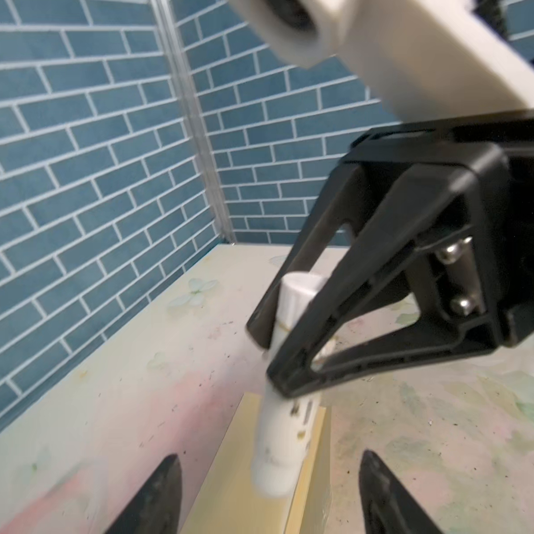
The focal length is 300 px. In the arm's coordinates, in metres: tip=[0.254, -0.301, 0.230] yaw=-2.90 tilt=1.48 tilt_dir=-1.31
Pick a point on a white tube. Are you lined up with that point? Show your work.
White tube: at (281, 444)
Going straight down, the gripper lands: below the image
Error right in the image ≈ 0.003 m
Error up in the image ≈ 0.021 m
Image right, in the arm's axes = (cos(yaw), sin(yaw)) = (cos(-2.90), sin(-2.90)) = (-0.971, -0.239)
Image up, in the arm's axes = (-sin(yaw), cos(yaw)) = (0.239, -0.971)
Move = error right × image right + error up × image up = 0.003 × (-0.971, -0.239) + 0.021 × (0.239, -0.971) = (0.002, -0.021) m
Target = tip + move = (0.254, -0.301) + (0.002, -0.021) = (0.256, -0.322) m
Length of the move = √(0.002² + (-0.021)²) = 0.021 m
Lined up (within 0.02 m)? 0.021 ≥ 0.02, so no
